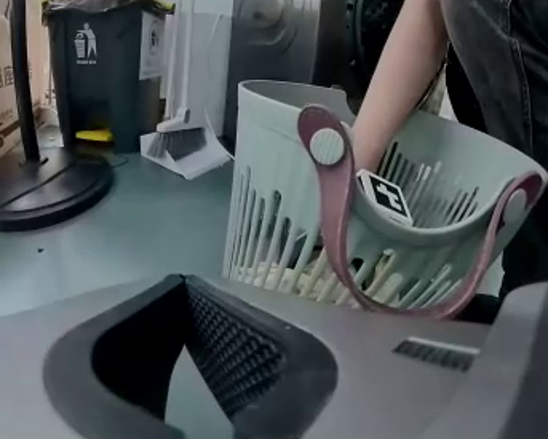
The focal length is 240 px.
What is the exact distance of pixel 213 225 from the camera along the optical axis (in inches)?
20.33

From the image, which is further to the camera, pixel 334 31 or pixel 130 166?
pixel 130 166

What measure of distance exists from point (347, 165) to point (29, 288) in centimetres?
44.4

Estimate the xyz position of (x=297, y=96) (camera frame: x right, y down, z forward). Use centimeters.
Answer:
(4.8, -19.4, 36.8)

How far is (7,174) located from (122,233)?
35.2cm

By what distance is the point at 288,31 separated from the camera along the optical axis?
1.500 feet

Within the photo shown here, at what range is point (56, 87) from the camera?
0.480 meters

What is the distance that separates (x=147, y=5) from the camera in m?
0.446

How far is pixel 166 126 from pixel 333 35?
494 mm

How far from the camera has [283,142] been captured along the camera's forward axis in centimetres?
15.6

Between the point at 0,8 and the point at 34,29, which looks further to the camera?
the point at 34,29

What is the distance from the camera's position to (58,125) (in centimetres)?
71.2

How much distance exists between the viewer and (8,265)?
0.255 meters

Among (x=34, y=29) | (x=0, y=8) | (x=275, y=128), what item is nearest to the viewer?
(x=275, y=128)

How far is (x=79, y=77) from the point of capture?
48.9 centimetres

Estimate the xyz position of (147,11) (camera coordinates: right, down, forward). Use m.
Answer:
(-0.329, -0.600, 0.461)

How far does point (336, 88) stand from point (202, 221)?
1.364ft

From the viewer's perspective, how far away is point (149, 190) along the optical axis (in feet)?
1.818

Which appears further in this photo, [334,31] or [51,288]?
[334,31]

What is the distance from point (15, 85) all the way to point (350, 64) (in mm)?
770

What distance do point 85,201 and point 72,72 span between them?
47.4 centimetres

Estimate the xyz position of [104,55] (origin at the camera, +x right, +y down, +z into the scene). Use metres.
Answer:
(-0.468, -0.470, 0.465)

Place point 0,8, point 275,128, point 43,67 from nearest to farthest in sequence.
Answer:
point 275,128
point 0,8
point 43,67
